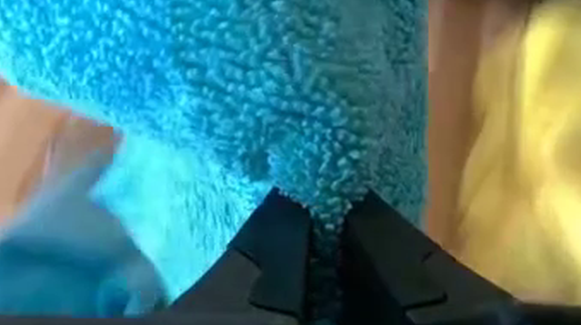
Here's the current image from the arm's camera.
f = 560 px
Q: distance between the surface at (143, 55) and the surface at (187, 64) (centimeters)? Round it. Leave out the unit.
1

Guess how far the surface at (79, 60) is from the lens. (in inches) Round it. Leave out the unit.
4

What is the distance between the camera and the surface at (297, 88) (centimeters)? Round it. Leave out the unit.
9

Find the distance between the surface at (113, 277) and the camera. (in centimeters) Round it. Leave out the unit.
28

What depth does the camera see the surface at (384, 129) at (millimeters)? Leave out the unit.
97

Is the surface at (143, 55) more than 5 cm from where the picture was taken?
Yes

